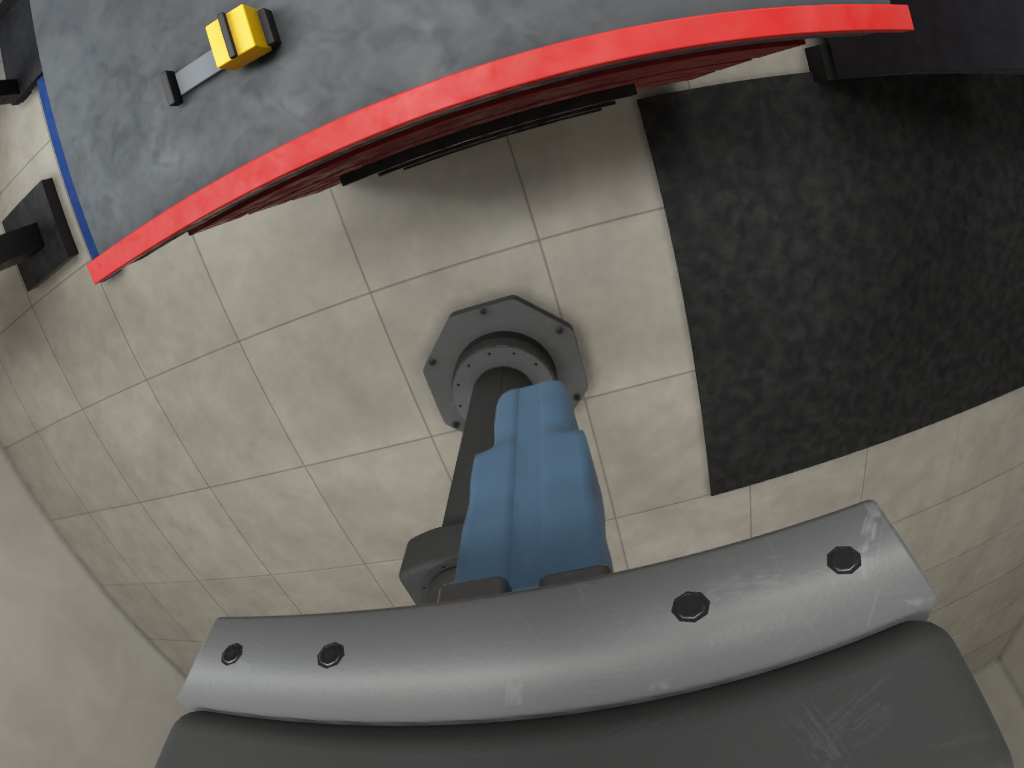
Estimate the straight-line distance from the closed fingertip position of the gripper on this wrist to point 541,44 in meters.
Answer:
0.420

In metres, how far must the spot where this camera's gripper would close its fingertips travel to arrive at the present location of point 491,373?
1.180

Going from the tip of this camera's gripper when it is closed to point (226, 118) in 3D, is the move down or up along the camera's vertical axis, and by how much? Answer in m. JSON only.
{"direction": "up", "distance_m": 0.294}

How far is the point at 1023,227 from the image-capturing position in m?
1.155

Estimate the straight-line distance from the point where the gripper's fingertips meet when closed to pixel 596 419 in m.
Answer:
1.454

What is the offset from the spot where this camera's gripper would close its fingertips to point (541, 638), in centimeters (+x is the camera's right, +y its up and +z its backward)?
(-0.4, -2.3, 9.5)

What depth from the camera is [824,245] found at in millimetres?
1280

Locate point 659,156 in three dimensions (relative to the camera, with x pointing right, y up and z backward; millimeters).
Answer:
(382, 589, -1211)

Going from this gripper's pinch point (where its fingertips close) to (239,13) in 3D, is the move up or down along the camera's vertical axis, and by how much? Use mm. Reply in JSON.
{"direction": "up", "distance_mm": 365}

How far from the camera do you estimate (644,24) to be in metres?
0.380

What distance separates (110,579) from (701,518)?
3124 millimetres

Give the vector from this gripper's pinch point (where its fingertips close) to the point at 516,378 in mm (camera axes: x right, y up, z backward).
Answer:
(3, 23, -1158)

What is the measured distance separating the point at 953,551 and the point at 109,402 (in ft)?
13.081

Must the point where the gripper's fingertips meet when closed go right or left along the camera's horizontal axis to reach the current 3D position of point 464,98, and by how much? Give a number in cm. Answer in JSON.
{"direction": "left", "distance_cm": 5.1}

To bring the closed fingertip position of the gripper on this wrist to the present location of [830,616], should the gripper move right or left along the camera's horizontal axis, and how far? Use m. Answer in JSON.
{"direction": "right", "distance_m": 0.029}

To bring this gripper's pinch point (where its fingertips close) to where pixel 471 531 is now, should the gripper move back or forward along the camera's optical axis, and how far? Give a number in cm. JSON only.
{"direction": "back", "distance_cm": 5.4}

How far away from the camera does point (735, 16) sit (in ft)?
1.201

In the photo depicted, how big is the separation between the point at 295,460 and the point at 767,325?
1621 millimetres

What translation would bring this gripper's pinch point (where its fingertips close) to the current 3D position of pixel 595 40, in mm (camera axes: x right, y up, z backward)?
(67, 318, -235)

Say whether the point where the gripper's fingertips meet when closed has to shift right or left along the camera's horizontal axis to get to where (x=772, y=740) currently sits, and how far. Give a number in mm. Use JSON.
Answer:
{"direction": "right", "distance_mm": 17}
